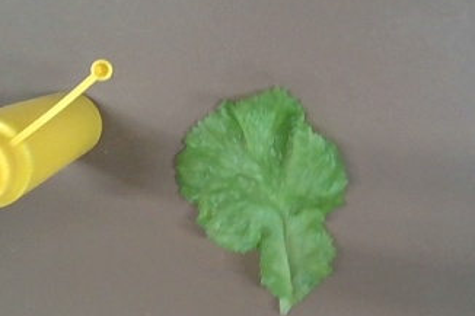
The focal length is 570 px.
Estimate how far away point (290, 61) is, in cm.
40.5
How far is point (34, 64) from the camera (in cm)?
40.5
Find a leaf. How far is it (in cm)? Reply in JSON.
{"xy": [261, 176], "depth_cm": 40.2}
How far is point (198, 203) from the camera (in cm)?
41.6
